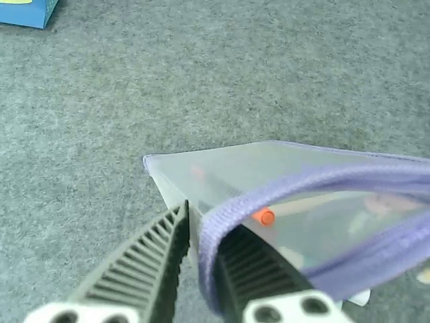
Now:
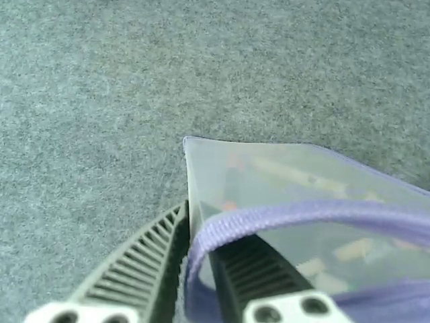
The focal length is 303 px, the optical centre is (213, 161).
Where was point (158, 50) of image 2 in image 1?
[101, 76]
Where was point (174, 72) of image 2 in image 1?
[120, 95]
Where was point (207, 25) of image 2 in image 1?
[146, 45]
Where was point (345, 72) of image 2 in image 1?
[283, 71]
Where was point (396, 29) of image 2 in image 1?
[324, 24]
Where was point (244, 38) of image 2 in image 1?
[183, 53]
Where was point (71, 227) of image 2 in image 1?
[36, 265]
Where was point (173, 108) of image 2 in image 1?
[123, 131]
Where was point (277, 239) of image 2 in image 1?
hidden
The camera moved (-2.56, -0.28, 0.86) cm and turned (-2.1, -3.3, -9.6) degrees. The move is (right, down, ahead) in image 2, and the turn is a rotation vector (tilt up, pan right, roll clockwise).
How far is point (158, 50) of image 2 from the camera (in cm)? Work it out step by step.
Match in image 1: (101, 76)
Lens distortion: small
With the camera's turn undone = (101, 76) rotated by (2.1, 3.3, 9.6) degrees = (136, 50)
Shift in x = 136 - 158 = -22 px
Pixels from centre = 136 - 213 = -77 px
Depth = (focal length * move right - pixels from centre * move ahead) / shift = (303 * (-2.56) - (-77) * 0.86) / (-22) = (-775.68 - (-66.22)) / (-22) = -709.46 / (-22) = 32.2 cm
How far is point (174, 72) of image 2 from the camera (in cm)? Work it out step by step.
Match in image 1: (120, 95)
Lens distortion: small
With the camera's turn undone = (120, 95) rotated by (2.1, 3.3, 9.6) degrees = (151, 71)
Shift in x = 151 - 174 = -23 px
Pixels from centre = 151 - 213 = -62 px
Depth = (focal length * move right - pixels from centre * move ahead) / shift = (303 * (-2.56) - (-62) * 0.86) / (-23) = (-775.68 - (-53.32)) / (-23) = -722.36 / (-23) = 31.4 cm
